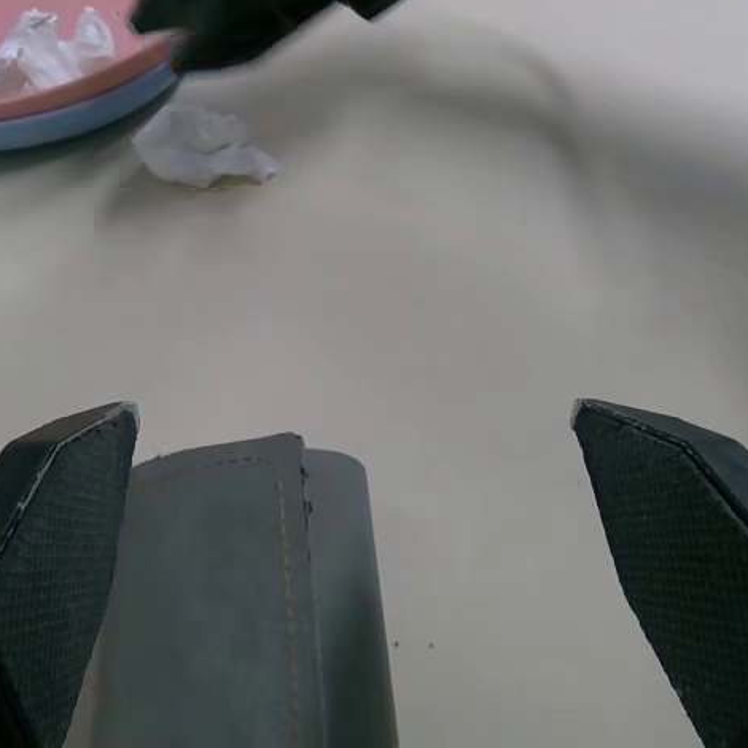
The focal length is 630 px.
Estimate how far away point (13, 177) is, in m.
0.276
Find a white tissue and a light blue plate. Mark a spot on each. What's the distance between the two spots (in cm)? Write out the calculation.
White tissue: pixel (190, 147), depth ≈ 26.8 cm
Light blue plate: pixel (97, 112), depth ≈ 27.7 cm
Gap across the image ≈ 4.7 cm
Depth gap = 27.7 - 26.8 = 0.9 cm
Straight-line distance = sqrt(gap across the image^2 + depth gap^2) = sqrt(4.7^2 + 0.9^2) = 4.8 cm
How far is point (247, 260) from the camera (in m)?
0.236
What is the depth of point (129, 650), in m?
0.126
